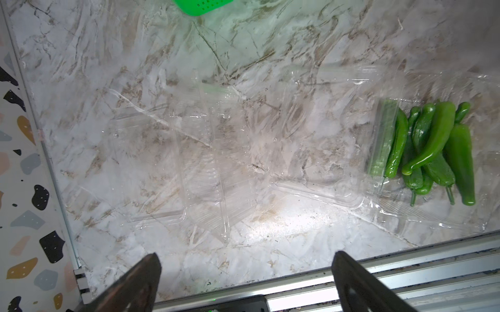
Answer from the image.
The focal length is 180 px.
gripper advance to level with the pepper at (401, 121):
182 mm.
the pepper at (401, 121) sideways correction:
Right 219 mm.
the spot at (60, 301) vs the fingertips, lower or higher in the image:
Lower.
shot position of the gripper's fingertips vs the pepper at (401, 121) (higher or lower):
Lower.
